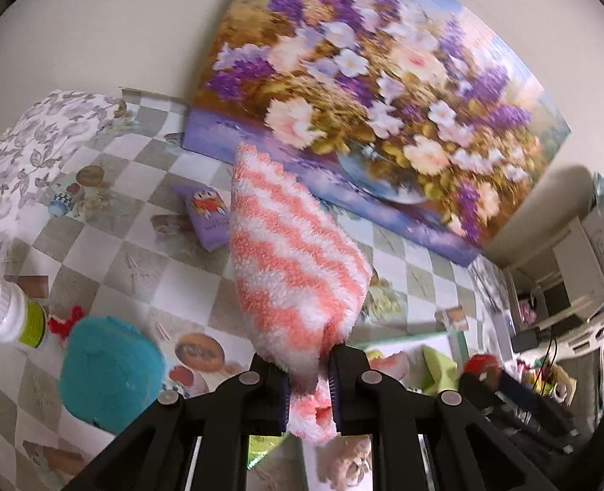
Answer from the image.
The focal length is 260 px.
the depth at the spot at pixel column 223, row 268? No need to be exact.
29cm.
Compare the depth of the spot at pixel column 223, row 415 and the spot at pixel column 356, row 363. Which is farther?
The spot at pixel column 356, row 363.
Tell me which of the spot at pixel column 124, row 443 and the spot at pixel column 261, row 331 sits nearer to the lens.
The spot at pixel column 124, row 443.
